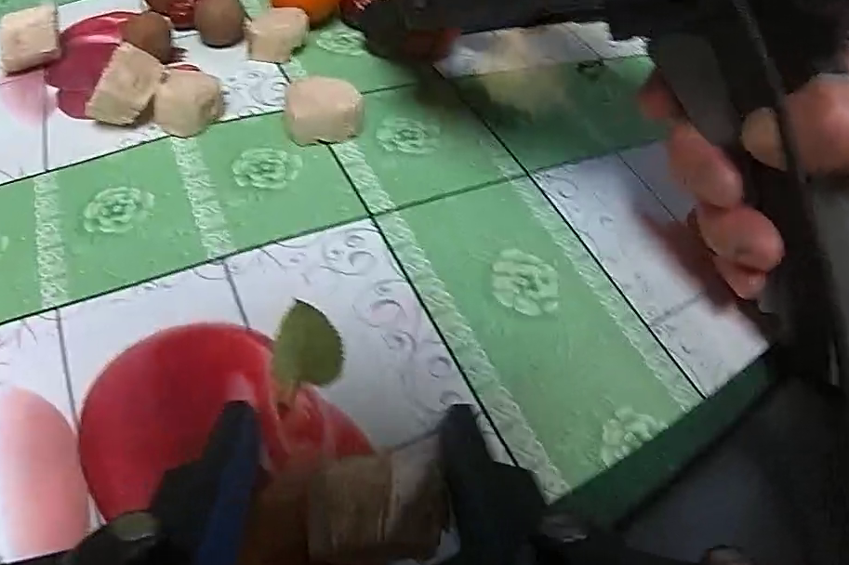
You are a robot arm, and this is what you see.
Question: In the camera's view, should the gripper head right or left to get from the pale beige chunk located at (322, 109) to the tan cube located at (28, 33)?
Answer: Left.

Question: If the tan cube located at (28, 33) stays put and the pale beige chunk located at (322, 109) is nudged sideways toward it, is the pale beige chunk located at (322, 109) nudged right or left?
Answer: Left.

